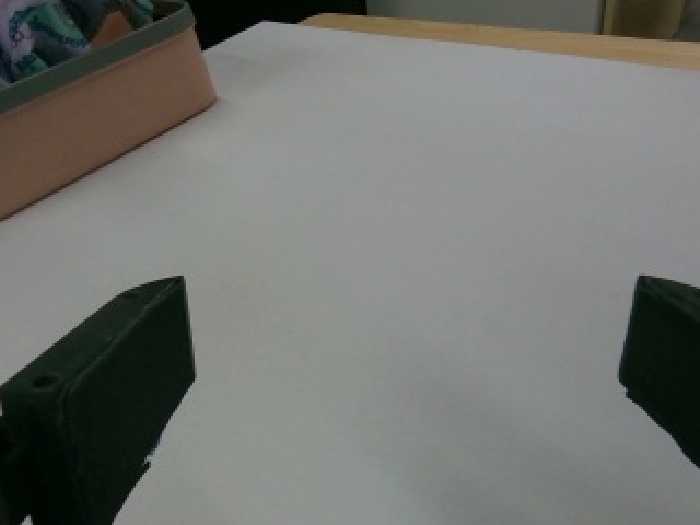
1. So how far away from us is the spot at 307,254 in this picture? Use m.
0.273
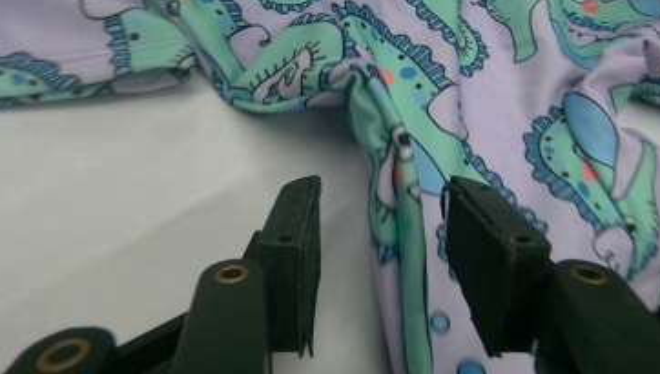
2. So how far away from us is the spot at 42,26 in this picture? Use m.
0.135
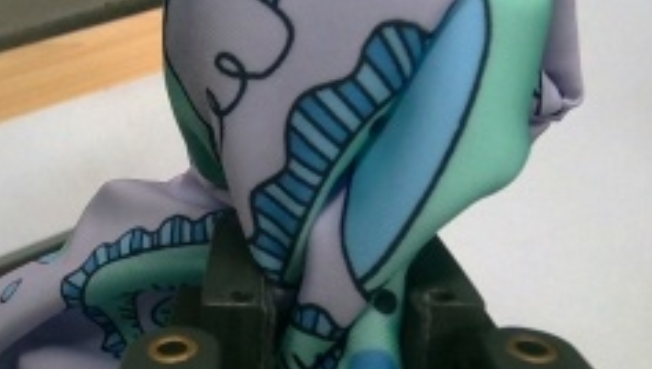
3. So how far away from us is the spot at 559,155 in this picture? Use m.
0.440
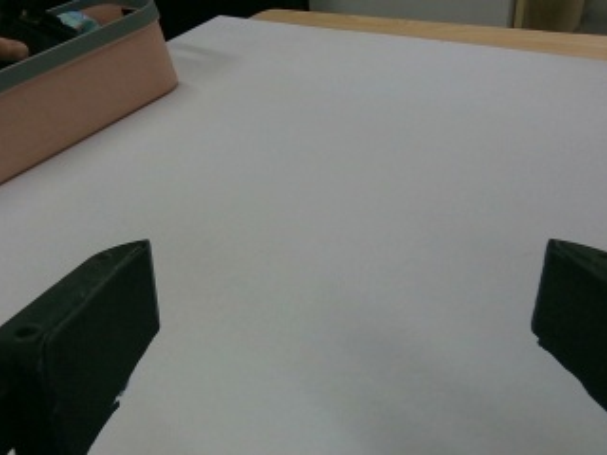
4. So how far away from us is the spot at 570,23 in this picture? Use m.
1.590
